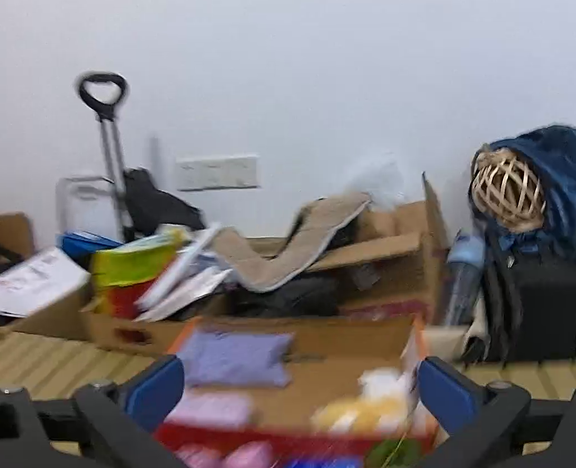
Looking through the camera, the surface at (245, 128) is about 1132 millimetres away.
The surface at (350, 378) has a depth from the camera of 546 millimetres.
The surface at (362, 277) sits 744 millimetres from the camera.
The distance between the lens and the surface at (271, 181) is 1160 millimetres.
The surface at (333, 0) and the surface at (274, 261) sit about 719 millimetres from each other.
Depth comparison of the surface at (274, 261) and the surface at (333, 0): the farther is the surface at (333, 0).
